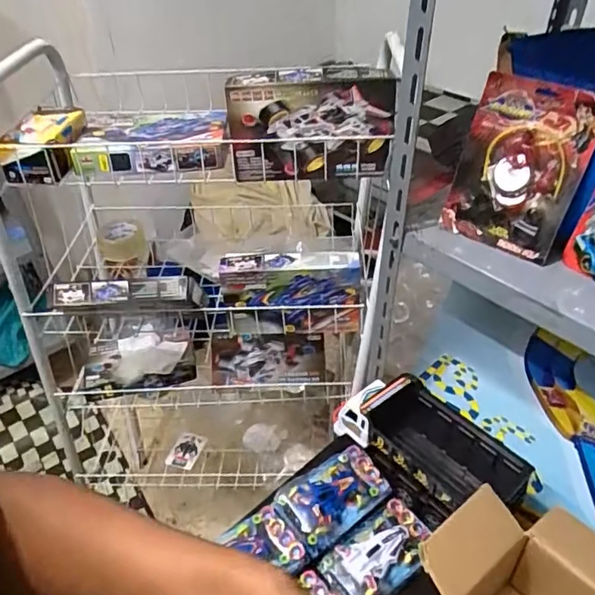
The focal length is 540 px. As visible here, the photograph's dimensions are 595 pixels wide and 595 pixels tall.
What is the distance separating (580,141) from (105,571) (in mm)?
660

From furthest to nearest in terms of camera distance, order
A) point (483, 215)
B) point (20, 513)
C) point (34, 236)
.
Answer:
point (34, 236), point (483, 215), point (20, 513)

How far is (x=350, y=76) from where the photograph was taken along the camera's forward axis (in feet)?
2.48

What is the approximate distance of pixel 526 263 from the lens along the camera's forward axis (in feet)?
2.34

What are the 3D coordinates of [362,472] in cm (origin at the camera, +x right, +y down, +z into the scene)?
(10.6, 28.6, 88.6)

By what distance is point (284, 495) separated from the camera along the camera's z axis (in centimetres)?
82.4

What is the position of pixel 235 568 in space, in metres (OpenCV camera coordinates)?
(-0.036, 0.159, 0.319)

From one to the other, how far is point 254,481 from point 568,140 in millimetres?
974

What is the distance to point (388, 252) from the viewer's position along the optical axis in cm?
80.4

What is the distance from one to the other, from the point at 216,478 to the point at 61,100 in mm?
910

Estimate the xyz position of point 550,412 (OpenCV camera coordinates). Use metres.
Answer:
(0.419, 0.191, 0.899)

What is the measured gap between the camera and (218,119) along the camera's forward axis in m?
0.92

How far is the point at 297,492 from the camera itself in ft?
2.70

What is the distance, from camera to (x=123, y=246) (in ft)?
4.00

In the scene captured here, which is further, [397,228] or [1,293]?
[1,293]

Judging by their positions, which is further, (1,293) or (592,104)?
(1,293)

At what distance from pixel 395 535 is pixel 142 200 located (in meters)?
0.85

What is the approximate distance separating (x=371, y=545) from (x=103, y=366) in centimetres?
68.1

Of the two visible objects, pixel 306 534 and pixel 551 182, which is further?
pixel 306 534

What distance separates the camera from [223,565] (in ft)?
1.05

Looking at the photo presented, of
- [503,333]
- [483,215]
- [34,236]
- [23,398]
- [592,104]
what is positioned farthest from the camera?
[23,398]

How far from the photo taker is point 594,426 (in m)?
0.86

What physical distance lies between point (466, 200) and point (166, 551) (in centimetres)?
58.8
